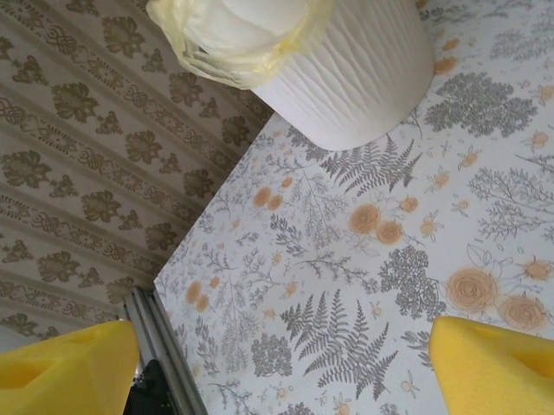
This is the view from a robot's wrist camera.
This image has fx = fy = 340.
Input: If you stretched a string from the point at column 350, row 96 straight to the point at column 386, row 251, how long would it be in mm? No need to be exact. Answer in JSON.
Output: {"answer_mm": 182}
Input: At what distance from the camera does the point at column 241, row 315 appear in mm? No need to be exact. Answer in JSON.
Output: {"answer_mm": 479}
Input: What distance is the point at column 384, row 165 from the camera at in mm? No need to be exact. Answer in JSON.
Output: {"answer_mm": 438}
